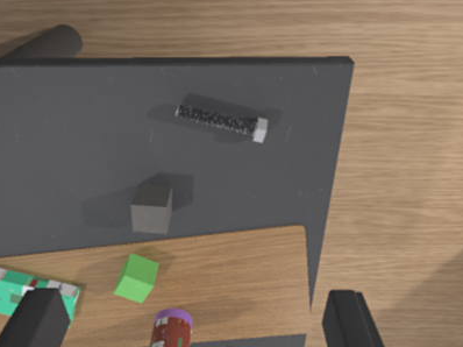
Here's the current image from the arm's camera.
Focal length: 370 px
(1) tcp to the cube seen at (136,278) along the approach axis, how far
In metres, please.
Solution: Something like 0.25 metres.
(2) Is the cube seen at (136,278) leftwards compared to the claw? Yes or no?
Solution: Yes
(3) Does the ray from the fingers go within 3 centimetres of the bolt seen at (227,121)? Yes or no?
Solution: No
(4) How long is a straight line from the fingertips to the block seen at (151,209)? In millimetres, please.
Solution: 313 millimetres from the fingertips.
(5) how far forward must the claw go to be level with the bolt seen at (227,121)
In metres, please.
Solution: 0.28 metres along the approach axis.
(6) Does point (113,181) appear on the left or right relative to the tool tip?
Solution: I'd say left.
